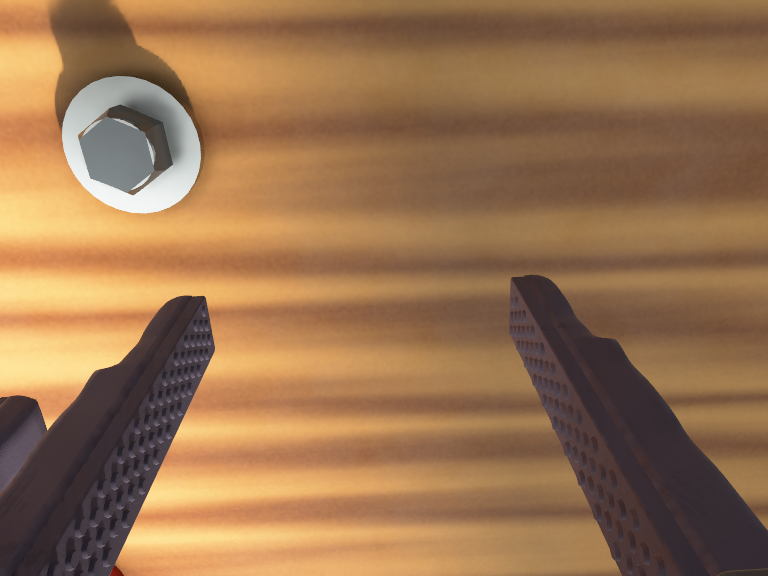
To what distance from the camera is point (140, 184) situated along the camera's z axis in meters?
0.296

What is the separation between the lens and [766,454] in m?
0.403

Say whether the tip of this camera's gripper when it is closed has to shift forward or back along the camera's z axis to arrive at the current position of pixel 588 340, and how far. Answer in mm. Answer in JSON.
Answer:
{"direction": "back", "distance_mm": 40}

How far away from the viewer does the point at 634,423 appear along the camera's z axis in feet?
0.333

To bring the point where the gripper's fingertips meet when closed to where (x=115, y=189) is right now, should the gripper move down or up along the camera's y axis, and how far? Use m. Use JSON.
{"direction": "up", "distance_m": 0.054}

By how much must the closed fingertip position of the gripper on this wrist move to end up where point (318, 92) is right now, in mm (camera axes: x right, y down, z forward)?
(-26, -105, 140)

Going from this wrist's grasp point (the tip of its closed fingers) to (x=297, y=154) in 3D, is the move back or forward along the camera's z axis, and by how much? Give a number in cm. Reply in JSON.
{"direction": "forward", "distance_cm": 15.2}

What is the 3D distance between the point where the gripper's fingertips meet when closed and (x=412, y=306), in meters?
0.189

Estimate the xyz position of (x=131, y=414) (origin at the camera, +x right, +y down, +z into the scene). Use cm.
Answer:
(-4.7, 2.3, 11.4)

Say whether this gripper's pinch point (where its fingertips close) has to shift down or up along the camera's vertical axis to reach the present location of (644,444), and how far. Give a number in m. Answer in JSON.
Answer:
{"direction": "down", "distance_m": 0.018}

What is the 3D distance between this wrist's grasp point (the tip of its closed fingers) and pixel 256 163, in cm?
17.9

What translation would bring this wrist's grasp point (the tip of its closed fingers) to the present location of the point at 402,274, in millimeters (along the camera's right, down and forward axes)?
(17, -15, 179)

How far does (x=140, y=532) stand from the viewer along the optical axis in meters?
0.417

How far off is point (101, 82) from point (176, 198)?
6.4 centimetres

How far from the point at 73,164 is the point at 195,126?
66mm

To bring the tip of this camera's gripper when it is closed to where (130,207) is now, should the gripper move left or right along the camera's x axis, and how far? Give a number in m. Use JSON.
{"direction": "left", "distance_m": 0.125}

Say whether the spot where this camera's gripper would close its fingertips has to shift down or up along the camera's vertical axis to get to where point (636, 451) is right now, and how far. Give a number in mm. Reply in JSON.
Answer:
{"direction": "down", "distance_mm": 18}

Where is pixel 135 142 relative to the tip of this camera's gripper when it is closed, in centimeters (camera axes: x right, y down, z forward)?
(-11.0, -7.5, 12.0)

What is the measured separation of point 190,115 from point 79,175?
6.6 centimetres

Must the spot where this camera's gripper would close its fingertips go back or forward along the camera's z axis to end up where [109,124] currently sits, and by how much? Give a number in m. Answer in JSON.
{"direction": "forward", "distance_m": 0.116}
